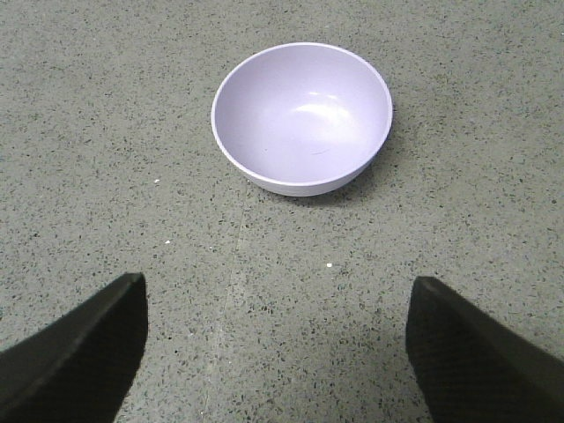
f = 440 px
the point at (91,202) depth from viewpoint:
36.7 cm.
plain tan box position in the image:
Not in frame.
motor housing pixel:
Not in this picture.
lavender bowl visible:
True.
